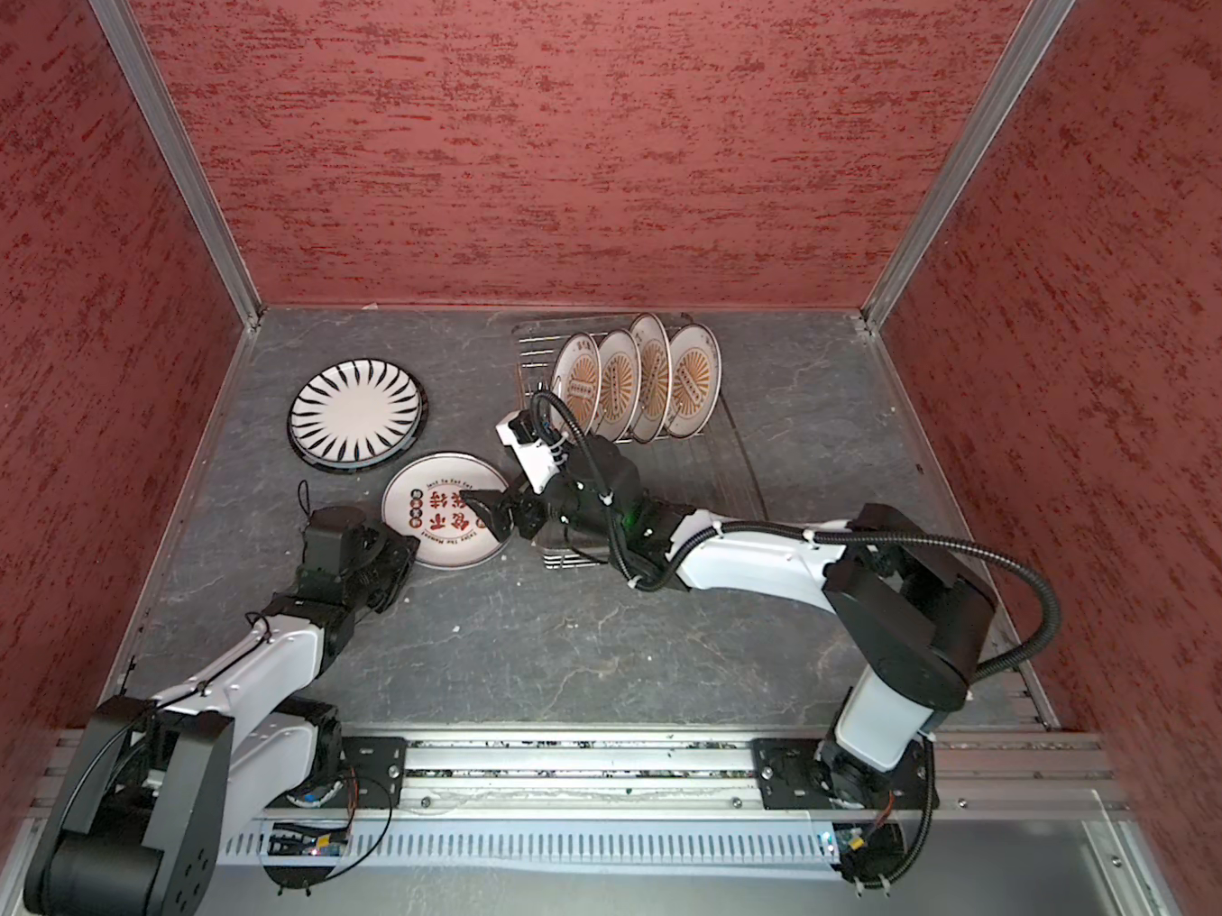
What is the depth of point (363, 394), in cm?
108.6
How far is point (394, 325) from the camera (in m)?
1.227
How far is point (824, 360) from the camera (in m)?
1.183
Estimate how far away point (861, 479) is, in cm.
102.3
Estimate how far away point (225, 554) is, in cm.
93.1
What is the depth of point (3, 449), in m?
0.687
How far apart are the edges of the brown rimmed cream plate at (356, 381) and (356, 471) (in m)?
0.164
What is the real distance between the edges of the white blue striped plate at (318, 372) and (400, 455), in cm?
22.1
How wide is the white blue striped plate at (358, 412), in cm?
21.5
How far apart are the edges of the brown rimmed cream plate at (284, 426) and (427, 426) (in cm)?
22.7
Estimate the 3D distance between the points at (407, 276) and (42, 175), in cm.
57.9
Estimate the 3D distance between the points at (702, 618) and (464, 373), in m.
0.554
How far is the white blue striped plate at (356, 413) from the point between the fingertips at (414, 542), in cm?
26.0
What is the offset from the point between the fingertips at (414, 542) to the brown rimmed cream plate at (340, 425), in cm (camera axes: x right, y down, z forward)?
-14.2, -15.2, 13.1
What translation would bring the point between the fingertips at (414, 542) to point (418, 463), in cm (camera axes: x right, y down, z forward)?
-1.0, -9.8, 8.4
